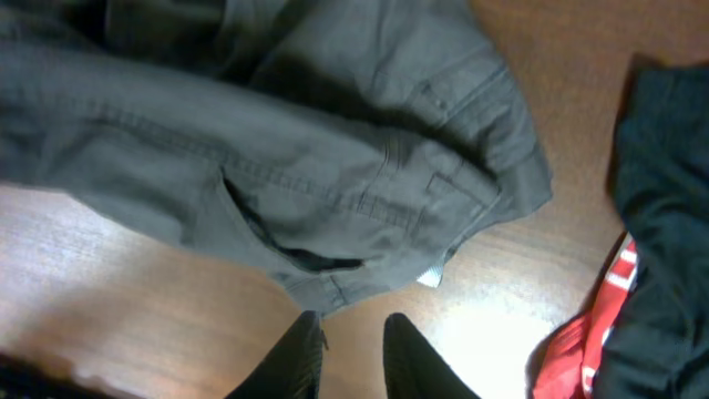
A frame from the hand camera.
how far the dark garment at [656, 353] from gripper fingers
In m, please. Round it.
0.32 metres.

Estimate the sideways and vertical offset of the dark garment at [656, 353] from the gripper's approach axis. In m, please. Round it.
Right by 0.24 metres / down by 0.16 metres.

